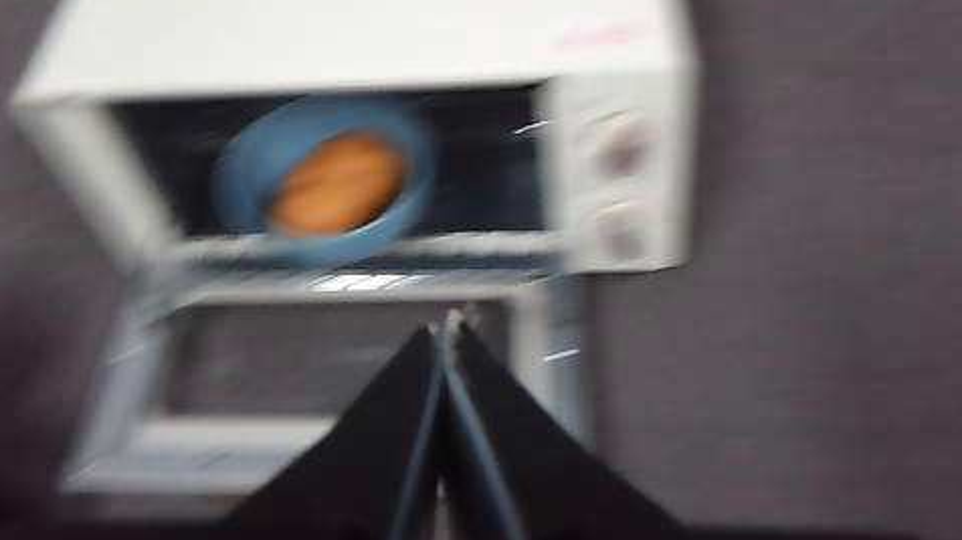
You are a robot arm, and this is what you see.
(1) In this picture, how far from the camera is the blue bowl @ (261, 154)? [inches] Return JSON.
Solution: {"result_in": 22.3}
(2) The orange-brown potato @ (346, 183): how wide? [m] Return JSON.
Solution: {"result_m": 0.078}
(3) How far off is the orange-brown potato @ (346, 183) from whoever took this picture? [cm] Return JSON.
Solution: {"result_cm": 53.0}
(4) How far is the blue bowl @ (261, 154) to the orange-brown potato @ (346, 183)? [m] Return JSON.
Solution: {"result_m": 0.070}
